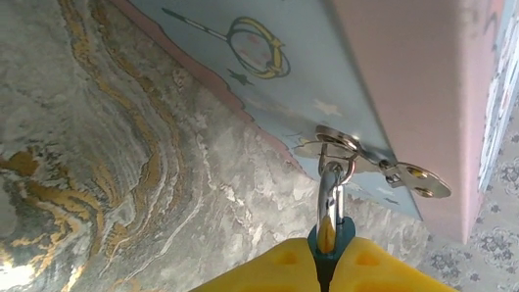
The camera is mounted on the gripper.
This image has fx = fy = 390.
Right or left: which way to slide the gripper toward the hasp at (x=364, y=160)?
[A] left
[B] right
B
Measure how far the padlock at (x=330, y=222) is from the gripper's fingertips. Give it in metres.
0.012 metres
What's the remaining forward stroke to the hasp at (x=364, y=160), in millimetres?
27 millimetres
